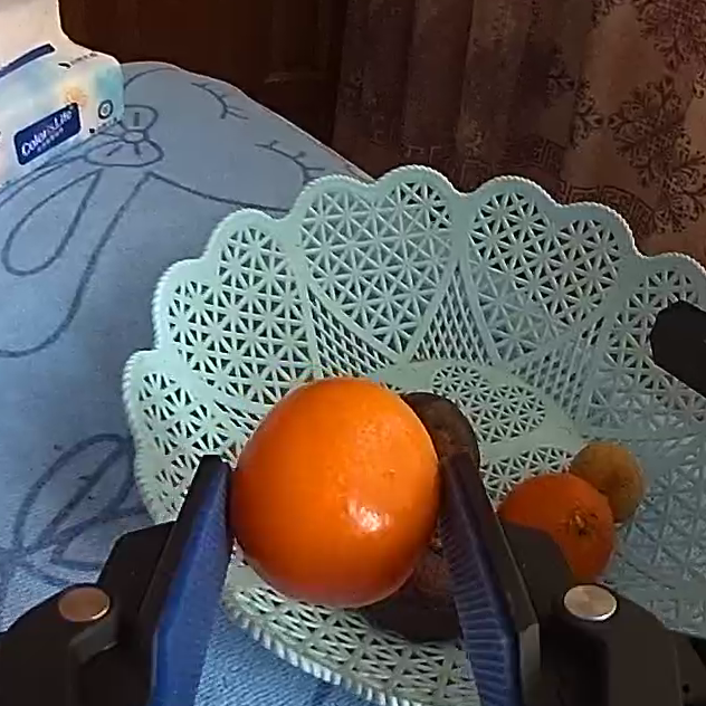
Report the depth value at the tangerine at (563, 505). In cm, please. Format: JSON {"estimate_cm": 18.5}
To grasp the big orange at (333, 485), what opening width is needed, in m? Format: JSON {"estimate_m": 0.034}
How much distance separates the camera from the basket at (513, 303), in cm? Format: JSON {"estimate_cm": 27.9}
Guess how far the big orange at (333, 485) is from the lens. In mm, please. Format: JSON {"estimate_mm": 103}
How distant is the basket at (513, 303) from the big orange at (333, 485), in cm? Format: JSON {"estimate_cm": 19.3}
